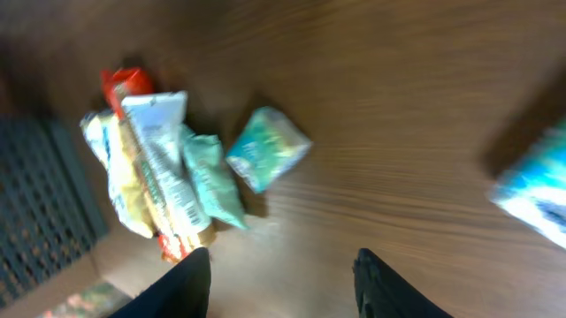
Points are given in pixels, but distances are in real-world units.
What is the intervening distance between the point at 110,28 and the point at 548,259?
52.8cm

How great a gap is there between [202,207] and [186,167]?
56 mm

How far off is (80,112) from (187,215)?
0.391 meters

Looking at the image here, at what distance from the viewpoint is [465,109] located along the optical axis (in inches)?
7.21

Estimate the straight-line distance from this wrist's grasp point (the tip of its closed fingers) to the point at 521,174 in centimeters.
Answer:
14.9

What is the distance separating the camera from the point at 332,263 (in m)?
0.301

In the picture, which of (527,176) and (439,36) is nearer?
(527,176)

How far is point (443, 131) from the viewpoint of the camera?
0.195 metres

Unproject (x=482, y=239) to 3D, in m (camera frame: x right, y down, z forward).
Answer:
(0.145, 0.059, 0.204)

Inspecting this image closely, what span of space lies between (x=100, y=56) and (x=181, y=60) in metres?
0.209

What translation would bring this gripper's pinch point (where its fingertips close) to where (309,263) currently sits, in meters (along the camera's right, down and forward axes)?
(0.033, 0.085, 0.230)

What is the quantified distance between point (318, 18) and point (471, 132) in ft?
0.448

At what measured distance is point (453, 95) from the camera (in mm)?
185

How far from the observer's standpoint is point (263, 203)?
334mm

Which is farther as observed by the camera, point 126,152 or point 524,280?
point 126,152

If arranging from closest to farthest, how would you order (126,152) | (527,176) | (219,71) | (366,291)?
(366,291), (527,176), (219,71), (126,152)

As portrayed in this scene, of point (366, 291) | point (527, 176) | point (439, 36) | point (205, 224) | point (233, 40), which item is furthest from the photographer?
point (205, 224)

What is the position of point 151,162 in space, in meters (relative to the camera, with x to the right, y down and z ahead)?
(-0.157, 0.006, 0.349)

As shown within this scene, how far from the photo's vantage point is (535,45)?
6.07 inches

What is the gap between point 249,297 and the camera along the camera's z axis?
0.428m

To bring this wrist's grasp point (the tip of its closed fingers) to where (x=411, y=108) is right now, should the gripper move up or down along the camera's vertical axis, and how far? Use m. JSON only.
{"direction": "up", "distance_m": 0.070}

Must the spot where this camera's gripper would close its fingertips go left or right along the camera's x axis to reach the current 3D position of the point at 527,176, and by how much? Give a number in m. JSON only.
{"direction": "right", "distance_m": 0.134}

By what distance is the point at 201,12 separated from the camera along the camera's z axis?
29.0 cm

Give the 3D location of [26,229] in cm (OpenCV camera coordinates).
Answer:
(-53.0, 14.9, 59.5)

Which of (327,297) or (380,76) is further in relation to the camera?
(327,297)

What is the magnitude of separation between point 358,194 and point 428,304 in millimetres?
195

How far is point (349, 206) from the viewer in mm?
263
